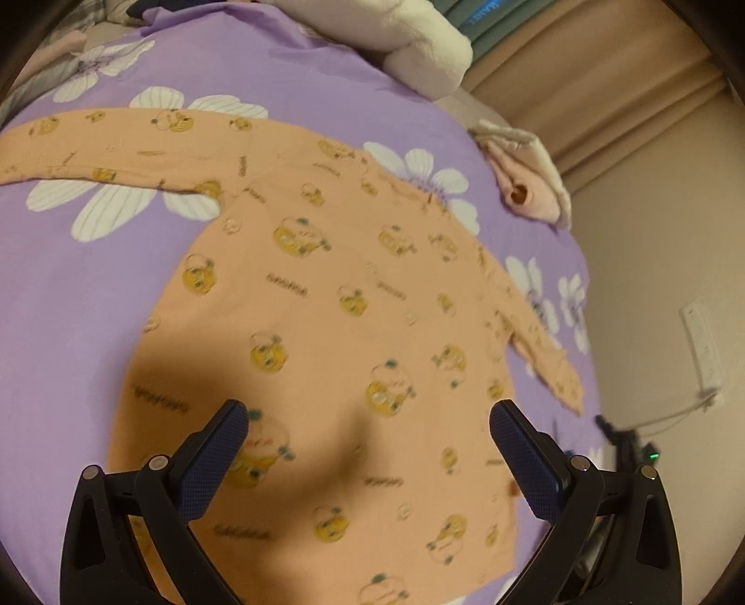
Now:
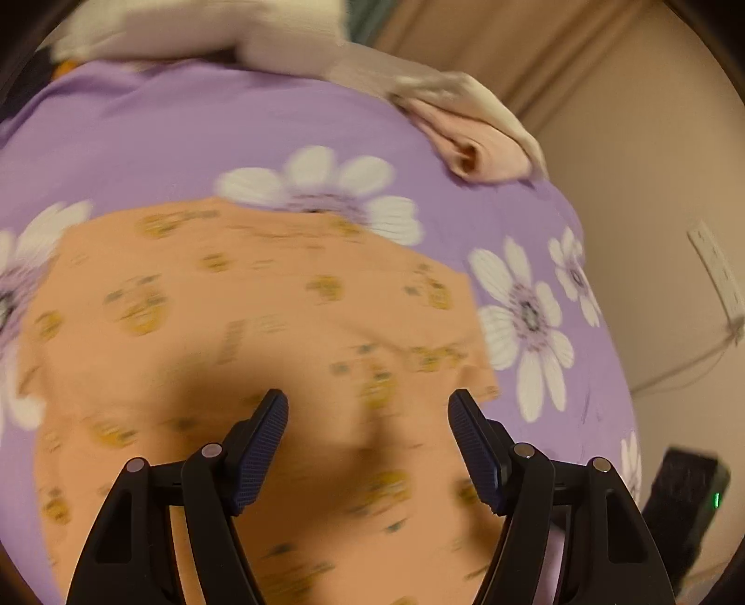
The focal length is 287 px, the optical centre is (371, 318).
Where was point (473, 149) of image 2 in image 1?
[524, 189]
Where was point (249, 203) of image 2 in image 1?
[384, 167]
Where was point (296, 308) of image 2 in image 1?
[414, 236]
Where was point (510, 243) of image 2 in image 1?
[533, 264]
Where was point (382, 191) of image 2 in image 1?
[460, 195]
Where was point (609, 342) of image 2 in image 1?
[591, 371]
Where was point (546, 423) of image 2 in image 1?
[540, 386]
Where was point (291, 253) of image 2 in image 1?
[411, 207]
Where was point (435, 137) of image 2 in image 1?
[498, 172]
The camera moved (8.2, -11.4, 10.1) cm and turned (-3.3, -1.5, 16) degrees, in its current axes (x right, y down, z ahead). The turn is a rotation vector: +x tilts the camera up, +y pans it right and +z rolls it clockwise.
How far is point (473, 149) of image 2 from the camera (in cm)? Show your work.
In image 1: (524, 189)
Lens distortion: too large to triangulate
Depth by eye ≈ 33.9 cm
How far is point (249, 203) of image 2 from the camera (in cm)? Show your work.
In image 1: (384, 167)
Lens distortion: too large to triangulate
Depth by eye ≈ 23.7 cm
